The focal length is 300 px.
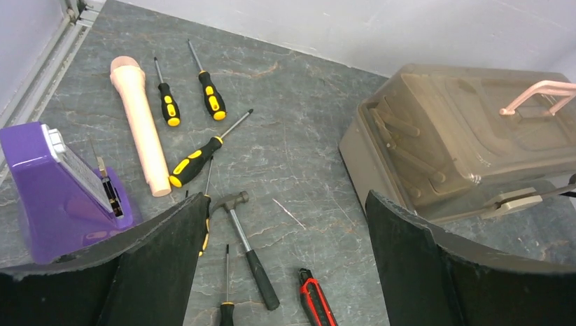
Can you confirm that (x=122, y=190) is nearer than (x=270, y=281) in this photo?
Yes

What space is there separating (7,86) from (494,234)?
87.8cm

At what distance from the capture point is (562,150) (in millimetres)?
425

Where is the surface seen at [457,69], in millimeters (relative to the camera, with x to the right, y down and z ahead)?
(242, -133, 427)

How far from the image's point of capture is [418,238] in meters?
0.090

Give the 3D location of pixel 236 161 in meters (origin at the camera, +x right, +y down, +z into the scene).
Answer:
(-0.082, -0.003, 0.488)

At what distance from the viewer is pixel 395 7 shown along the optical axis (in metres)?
0.595

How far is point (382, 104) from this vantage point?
0.441 meters

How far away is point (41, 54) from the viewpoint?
50.3cm

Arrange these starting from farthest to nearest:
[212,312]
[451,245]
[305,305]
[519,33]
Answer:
[519,33], [305,305], [212,312], [451,245]

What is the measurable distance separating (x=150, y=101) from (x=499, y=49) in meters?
0.741

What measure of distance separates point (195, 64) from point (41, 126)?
37.4 cm

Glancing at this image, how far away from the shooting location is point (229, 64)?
1.936 ft

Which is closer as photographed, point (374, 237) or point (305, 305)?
point (374, 237)

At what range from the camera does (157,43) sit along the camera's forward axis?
1.835 feet

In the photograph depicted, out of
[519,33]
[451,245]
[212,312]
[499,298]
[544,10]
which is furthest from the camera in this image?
[519,33]

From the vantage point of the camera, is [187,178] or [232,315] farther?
[187,178]

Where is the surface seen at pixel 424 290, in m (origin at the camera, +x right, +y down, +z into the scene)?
(0.039, 0.036, 0.086)

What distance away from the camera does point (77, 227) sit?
0.949 feet

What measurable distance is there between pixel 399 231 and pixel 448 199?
31.6 centimetres

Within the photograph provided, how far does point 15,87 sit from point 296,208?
470mm

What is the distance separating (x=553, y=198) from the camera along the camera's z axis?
71.2 centimetres

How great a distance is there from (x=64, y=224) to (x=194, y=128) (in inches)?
9.89
